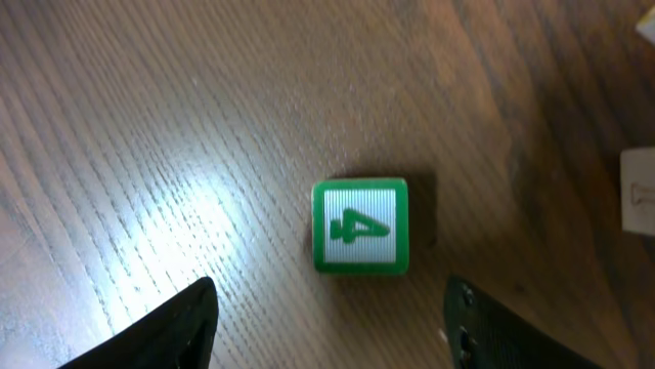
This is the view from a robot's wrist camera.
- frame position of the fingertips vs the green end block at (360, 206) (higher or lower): lower
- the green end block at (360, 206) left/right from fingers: 0.01 m right
